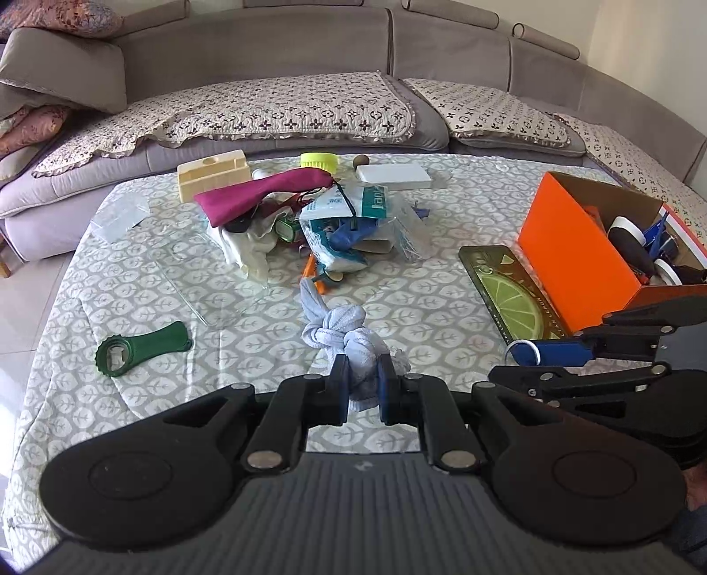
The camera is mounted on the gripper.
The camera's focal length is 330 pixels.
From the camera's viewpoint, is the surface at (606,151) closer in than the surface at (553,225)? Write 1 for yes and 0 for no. 0
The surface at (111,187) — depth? 723 millimeters
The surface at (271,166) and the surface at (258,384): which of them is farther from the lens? the surface at (271,166)
